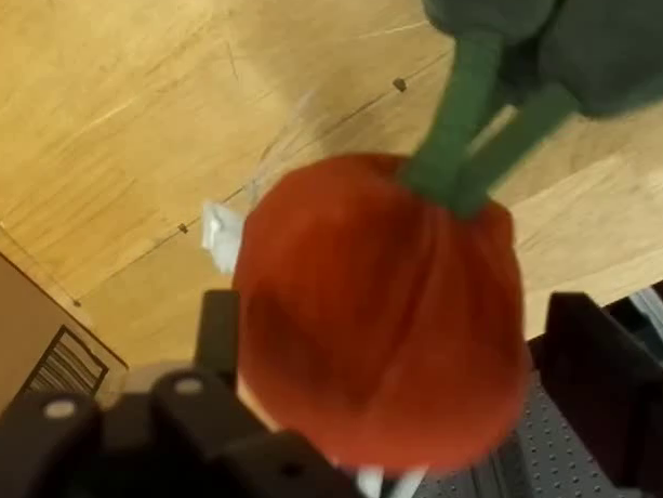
**Question:** how far away is the small white tag from the camera in this shot
**Answer:** Around 40.3 centimeters.

